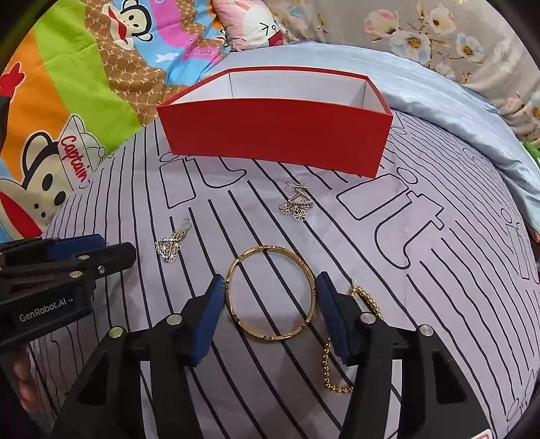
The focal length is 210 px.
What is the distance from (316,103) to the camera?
0.448 ft

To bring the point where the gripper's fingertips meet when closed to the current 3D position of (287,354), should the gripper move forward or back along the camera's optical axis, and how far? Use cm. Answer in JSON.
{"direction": "back", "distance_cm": 2.9}

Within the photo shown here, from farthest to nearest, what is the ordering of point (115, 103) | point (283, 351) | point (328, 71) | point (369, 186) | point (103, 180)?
point (115, 103), point (328, 71), point (103, 180), point (369, 186), point (283, 351)

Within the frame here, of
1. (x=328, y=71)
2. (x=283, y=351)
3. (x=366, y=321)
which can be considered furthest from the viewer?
(x=328, y=71)

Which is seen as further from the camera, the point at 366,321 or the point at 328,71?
the point at 328,71

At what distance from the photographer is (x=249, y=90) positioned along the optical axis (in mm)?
299

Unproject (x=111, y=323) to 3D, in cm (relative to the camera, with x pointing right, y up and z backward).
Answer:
(-11.6, -7.0, -10.8)

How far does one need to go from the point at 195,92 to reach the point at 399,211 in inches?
10.88

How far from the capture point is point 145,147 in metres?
0.24

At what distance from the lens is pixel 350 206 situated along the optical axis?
0.518ft

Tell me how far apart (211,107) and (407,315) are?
22.2 centimetres

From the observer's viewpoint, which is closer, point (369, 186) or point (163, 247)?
point (163, 247)

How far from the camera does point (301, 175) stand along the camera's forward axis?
0.18 m

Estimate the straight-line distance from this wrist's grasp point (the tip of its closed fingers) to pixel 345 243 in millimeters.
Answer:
58

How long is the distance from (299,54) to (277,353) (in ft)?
2.49

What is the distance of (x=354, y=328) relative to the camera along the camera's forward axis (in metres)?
0.07

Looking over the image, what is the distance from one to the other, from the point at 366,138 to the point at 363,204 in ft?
0.18

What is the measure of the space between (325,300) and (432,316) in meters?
0.08

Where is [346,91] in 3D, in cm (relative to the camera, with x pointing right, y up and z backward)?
(11.6, 20.9, -25.7)

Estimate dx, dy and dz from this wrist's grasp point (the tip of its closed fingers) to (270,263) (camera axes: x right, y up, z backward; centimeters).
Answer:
(-0.1, 1.3, -0.5)

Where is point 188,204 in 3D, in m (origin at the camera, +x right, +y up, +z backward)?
(-0.071, 0.019, -0.170)

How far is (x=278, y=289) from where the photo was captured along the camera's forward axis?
124 millimetres

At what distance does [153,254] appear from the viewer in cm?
14.3

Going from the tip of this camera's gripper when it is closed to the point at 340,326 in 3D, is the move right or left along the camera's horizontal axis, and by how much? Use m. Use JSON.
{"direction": "right", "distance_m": 0.027}

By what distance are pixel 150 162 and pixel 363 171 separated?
0.24m

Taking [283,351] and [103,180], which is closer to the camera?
[283,351]

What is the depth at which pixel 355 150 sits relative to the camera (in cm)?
16.0
